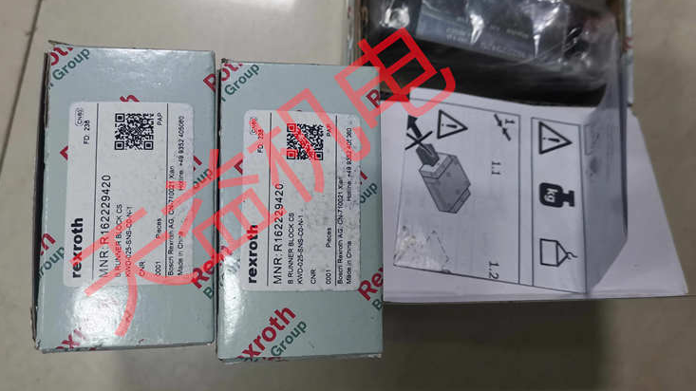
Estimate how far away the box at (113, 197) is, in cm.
28.7
